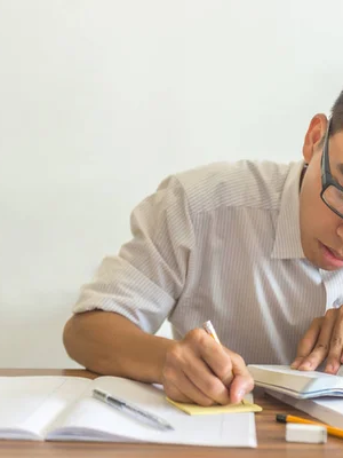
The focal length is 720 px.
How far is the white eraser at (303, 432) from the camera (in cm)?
87.7
